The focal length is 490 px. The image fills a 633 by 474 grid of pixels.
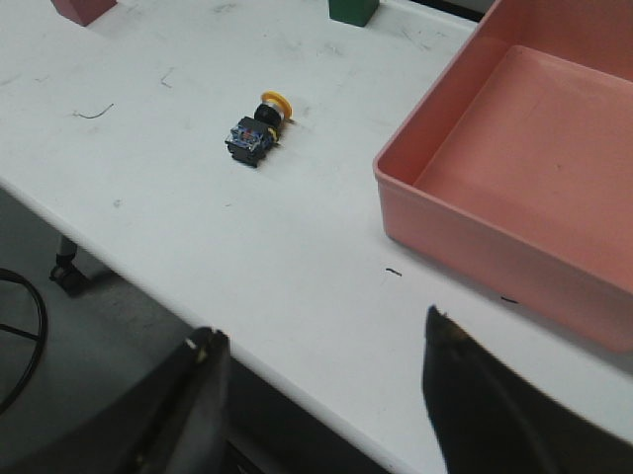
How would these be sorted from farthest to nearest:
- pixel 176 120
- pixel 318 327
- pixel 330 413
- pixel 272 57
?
pixel 272 57 → pixel 176 120 → pixel 318 327 → pixel 330 413

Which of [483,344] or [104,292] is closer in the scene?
[483,344]

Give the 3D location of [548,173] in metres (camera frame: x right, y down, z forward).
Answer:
(0.225, -0.050, 0.469)

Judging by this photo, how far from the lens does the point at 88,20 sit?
660 mm

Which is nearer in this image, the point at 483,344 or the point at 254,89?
the point at 483,344

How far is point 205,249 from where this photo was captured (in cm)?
46.4

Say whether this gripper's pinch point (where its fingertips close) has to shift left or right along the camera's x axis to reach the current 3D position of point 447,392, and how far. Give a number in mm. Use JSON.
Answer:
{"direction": "right", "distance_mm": 24}

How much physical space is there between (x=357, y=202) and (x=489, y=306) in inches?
6.03

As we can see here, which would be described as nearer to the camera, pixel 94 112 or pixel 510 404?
pixel 510 404

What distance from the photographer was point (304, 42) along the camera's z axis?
1.997 ft

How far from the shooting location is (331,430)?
37.8 centimetres

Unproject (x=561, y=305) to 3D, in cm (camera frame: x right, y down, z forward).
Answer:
(18.5, 6.0, 36.6)

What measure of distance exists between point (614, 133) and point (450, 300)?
0.250 metres

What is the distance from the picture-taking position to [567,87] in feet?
1.720

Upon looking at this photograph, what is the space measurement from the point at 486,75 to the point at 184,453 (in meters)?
0.526

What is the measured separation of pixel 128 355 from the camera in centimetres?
120.8

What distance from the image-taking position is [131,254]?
46.8 cm

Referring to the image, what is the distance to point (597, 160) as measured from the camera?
47.3 cm

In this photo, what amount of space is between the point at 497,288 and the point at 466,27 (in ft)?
1.145

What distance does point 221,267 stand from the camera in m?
0.453

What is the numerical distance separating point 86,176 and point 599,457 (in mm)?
545

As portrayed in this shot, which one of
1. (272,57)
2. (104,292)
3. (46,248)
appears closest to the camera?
(272,57)

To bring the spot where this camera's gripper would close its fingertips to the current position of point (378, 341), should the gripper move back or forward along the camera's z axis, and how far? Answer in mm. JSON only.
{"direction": "forward", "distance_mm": 286}

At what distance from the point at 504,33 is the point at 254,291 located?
36.9 centimetres

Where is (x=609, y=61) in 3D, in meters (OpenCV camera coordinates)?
(0.311, -0.172, 0.516)

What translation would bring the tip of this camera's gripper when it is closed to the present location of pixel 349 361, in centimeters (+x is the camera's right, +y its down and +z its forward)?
(2.6, 7.9, 28.0)

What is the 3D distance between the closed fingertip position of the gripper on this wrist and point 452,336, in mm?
32
